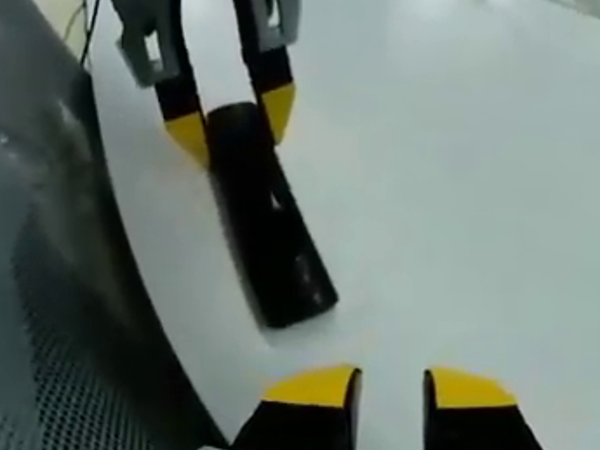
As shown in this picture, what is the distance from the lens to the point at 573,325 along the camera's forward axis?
177mm

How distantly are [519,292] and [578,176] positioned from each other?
0.499 feet

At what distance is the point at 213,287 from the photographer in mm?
186

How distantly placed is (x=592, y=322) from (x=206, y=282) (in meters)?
0.237

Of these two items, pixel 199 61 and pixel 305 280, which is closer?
pixel 305 280

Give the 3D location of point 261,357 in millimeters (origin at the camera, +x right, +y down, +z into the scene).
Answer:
(-20, 63, 168)

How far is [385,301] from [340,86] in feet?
0.604

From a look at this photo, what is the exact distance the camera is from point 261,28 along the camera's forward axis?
0.167 metres

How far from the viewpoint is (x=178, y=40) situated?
158mm

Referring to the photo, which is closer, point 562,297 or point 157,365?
point 157,365

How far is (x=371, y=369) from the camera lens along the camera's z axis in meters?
0.167

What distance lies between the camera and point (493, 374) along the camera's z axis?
0.164 m

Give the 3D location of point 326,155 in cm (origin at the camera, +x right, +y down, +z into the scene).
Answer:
(1.7, -4.6, 24.1)

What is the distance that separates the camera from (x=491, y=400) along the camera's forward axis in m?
0.081

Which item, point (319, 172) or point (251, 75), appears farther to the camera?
point (319, 172)

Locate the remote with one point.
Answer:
[266, 216]

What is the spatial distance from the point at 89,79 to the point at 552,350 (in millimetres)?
410

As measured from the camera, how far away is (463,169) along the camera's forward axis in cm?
24.5
